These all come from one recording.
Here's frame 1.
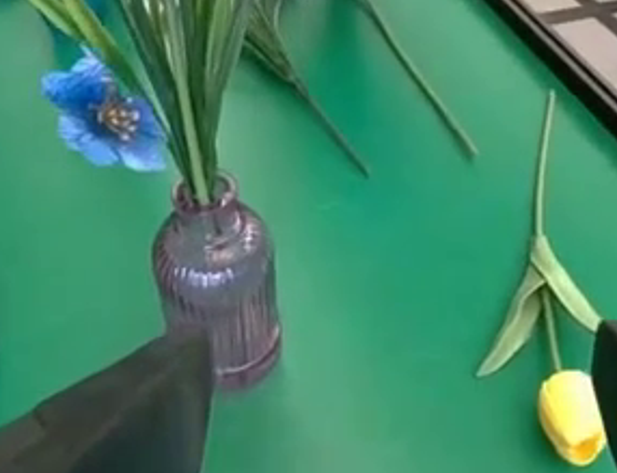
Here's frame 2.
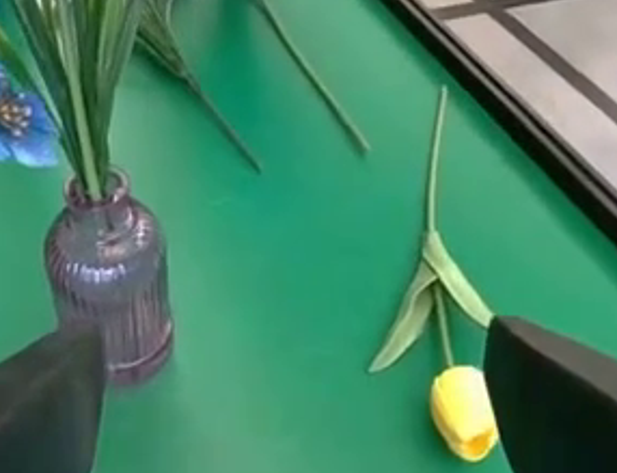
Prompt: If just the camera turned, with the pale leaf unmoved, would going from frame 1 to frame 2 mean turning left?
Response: no

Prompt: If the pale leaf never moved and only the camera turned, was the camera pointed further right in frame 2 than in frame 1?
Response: yes

